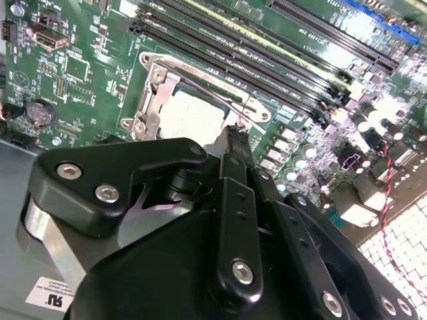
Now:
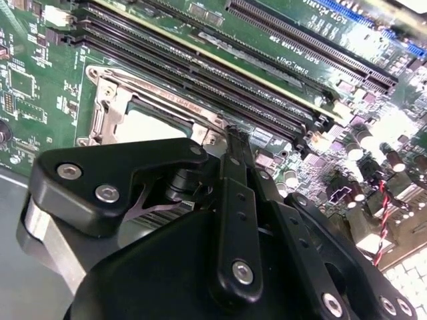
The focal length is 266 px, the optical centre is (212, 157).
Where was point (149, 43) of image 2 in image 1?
[199, 33]
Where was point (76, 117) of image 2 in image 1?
[123, 99]
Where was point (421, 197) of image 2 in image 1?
[416, 160]
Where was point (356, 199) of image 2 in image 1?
[363, 165]
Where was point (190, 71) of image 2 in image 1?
[233, 56]
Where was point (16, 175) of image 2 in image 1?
hidden
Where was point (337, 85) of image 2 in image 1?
[350, 69]
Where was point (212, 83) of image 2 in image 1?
[250, 67]
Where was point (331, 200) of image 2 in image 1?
[343, 166]
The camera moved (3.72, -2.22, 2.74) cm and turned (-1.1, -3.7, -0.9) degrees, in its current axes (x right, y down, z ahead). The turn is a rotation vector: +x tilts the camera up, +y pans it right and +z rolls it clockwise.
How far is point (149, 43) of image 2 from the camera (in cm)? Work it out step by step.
Same point in image 1: (199, 33)
Lens distortion: small
Without the rotation = (199, 33) rotated by (1.1, 3.7, 0.9) degrees = (218, 27)
Parallax in x = 218 − 149 = 69 px
Pixels from centre = 218 − 212 = 6 px
Depth = (focal length × move right − pixels from centre × move ahead) ÷ parallax = (266 × 3.72 − 6 × 2.74) ÷ 69 = (989.52 − 16.44) ÷ 69 = 973.08 ÷ 69 = 14.1 cm
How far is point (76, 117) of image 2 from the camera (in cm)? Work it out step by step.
Same point in image 1: (123, 99)
Lens distortion: small
Without the rotation = (123, 99) rotated by (1.1, 3.7, 0.9) degrees = (142, 94)
Parallax in x = 142 − 76 = 66 px
Pixels from centre = 142 − 212 = -70 px
Depth = (focal length × move right − pixels from centre × move ahead) ÷ parallax = (266 × 3.72 − (-70) × 2.74) ÷ 66 = (989.52 − (-191.8)) ÷ 66 = 1181.32 ÷ 66 = 17.9 cm
